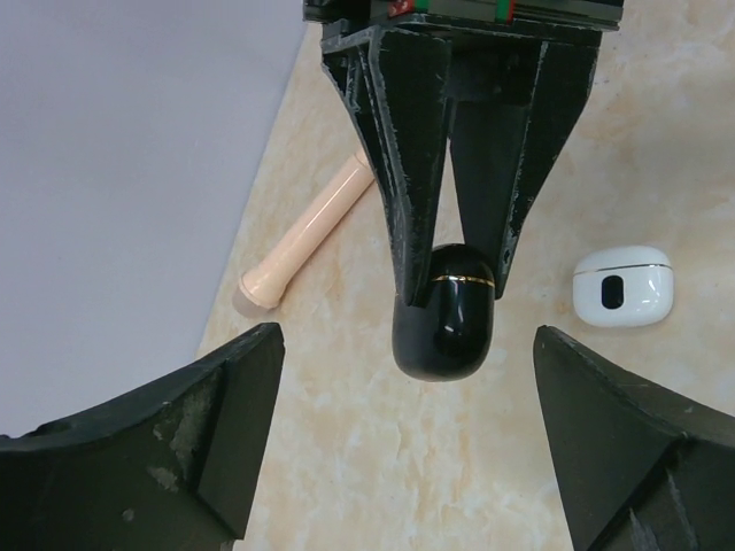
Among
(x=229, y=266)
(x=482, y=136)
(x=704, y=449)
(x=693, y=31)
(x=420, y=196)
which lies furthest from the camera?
(x=229, y=266)

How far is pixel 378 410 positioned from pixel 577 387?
31.0 centimetres

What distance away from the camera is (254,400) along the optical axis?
0.407ft

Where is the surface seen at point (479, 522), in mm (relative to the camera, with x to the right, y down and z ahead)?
(71, 157, 310)

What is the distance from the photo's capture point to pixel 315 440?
0.45 meters

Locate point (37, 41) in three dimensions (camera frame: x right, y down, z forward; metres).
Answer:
(-0.343, -0.243, 0.538)

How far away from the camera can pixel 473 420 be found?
0.33 m

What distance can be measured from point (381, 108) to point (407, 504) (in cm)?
30.7

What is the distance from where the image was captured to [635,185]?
0.954 ft

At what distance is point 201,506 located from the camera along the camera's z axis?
0.311ft

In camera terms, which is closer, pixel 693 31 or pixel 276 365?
pixel 276 365

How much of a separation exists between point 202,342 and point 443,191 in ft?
1.40

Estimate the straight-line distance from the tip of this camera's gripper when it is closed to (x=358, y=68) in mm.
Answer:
105

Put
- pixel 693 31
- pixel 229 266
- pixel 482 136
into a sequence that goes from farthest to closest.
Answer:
pixel 229 266, pixel 693 31, pixel 482 136

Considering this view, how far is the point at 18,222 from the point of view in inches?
21.74

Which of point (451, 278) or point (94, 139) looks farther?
point (94, 139)

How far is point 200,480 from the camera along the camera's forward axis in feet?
0.31

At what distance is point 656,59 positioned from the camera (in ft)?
0.99

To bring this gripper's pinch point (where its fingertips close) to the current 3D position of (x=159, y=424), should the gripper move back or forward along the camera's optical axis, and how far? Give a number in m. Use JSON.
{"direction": "back", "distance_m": 0.068}

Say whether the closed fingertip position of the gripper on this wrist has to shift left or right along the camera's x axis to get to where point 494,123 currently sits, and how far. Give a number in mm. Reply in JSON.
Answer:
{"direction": "right", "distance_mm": 31}

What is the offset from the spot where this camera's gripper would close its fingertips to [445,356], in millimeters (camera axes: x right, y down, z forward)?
(13, 5, 2)

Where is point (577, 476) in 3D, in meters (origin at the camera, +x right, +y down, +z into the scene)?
(0.047, 0.045, 0.107)

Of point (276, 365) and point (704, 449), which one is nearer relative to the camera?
point (704, 449)

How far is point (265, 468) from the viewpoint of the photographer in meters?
0.50

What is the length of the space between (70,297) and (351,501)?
41.2 cm

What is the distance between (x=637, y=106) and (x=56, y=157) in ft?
1.88

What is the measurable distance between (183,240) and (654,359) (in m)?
0.57
